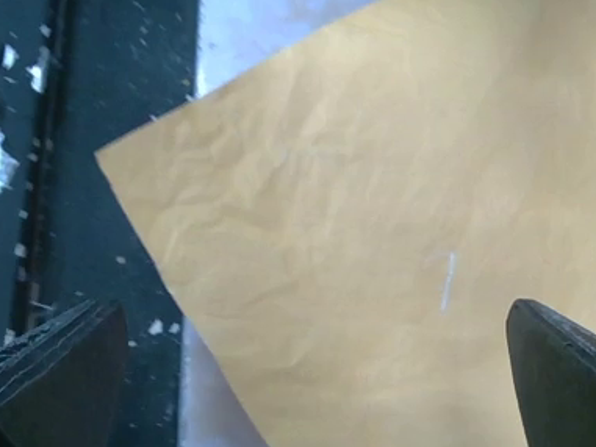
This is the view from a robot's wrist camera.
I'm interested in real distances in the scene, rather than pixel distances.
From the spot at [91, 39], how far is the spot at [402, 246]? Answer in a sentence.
From the spot at [91, 39] to the spot at [402, 246] it is 0.11 meters.

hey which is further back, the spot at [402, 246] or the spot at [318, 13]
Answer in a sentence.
Of the two, the spot at [402, 246] and the spot at [318, 13], the farther is the spot at [318, 13].

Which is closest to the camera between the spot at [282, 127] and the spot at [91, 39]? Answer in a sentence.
When the spot at [282, 127] and the spot at [91, 39] are compared by distance to the camera, the closer is the spot at [282, 127].

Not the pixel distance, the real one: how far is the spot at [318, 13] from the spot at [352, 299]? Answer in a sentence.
Between the spot at [318, 13] and the spot at [352, 299], the distance is 0.10 meters.

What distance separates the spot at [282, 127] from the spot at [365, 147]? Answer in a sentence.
The spot at [282, 127] and the spot at [365, 147] sit about 0.02 meters from each other.

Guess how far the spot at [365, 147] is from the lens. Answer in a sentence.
The spot at [365, 147] lies at roughly 0.18 meters from the camera.

